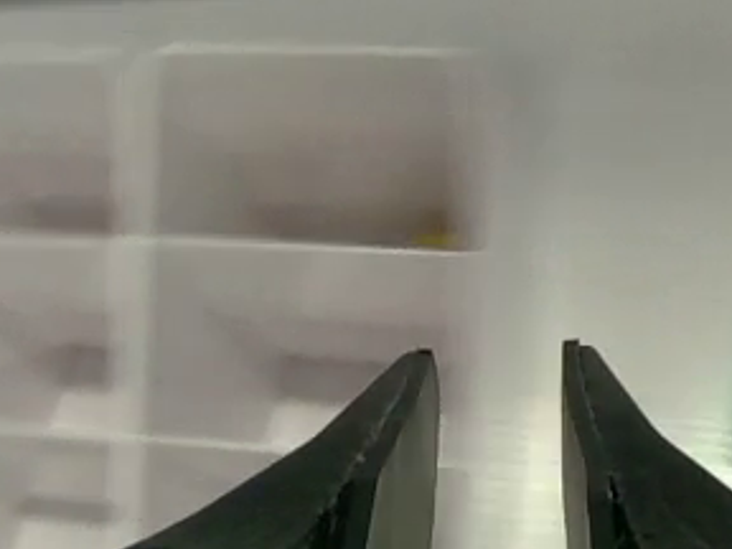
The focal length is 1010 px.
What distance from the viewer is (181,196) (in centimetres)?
30.5

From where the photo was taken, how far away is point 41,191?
15.09 inches

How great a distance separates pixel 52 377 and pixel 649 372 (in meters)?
0.226

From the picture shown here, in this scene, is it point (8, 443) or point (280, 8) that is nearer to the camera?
point (8, 443)

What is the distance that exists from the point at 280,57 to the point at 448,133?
0.161ft

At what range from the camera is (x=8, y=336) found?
1.265 ft

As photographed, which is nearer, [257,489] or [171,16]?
[257,489]

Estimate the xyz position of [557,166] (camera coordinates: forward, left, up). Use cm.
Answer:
(38.1, -7.4, 4.2)

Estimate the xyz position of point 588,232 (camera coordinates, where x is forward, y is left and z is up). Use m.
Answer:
(0.366, -0.083, 0.015)

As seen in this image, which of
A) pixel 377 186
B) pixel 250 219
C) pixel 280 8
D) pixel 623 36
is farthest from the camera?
pixel 280 8

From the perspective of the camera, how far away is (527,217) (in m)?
0.377

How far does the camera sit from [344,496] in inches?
3.65

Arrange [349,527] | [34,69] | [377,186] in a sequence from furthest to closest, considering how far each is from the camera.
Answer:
[377,186], [34,69], [349,527]

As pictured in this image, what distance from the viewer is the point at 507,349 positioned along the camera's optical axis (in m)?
0.359

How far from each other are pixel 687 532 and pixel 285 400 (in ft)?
0.990

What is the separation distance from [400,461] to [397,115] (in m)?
0.180

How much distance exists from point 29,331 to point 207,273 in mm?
108

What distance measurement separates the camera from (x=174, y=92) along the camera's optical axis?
29.4 centimetres

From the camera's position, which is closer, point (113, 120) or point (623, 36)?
point (113, 120)

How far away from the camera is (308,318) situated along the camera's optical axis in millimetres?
324

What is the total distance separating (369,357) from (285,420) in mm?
44

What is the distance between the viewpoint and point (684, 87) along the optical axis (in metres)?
0.377

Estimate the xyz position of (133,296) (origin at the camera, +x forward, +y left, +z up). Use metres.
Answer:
(0.288, 0.062, -0.006)
